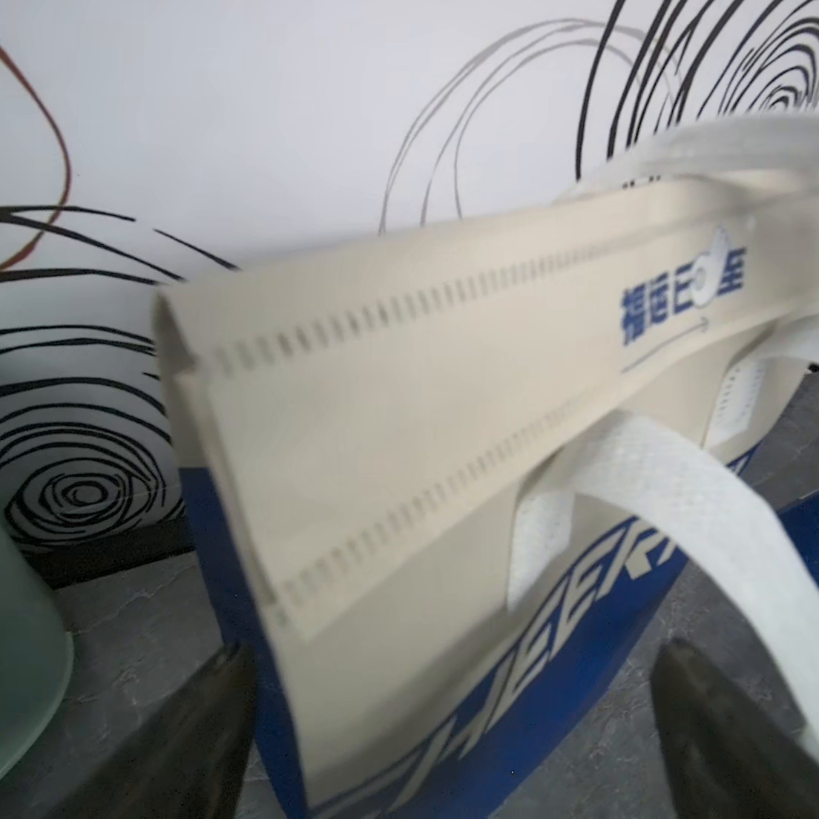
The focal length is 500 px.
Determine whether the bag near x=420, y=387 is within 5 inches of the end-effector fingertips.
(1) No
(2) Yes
(2)
